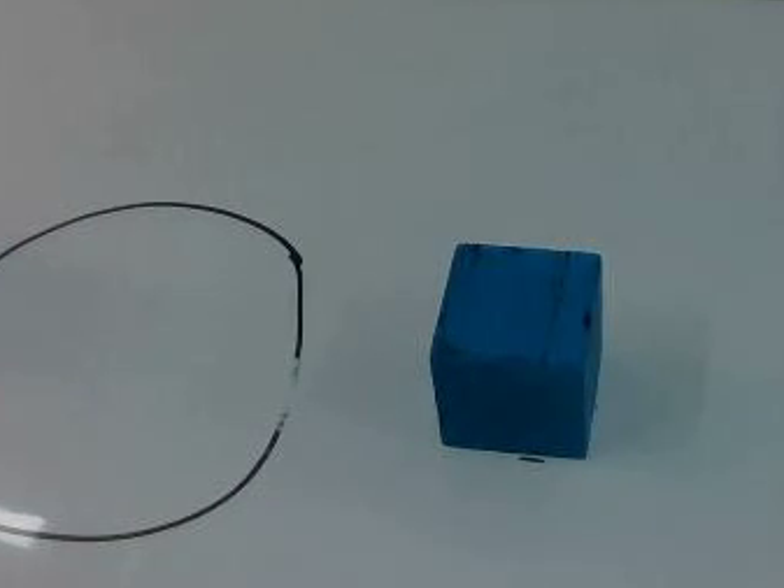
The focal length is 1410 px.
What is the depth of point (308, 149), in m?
0.580
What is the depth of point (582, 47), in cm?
61.7
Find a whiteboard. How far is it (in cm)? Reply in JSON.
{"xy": [366, 117], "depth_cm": 59.2}
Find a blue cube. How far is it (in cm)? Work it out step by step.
Position in the image: (515, 347)
Opposite edges: (509, 451), (523, 249)
Span in pixels = sqrt((523 - 509)**2 + (451 - 249)**2) = 202 px
Real span ~ 6.7 cm
Distance = focal length * real span / span in pixels = 1410 * 6.7 / 202 = 46.8 cm
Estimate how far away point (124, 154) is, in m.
0.582
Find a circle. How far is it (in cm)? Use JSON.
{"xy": [91, 393], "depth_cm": 49.9}
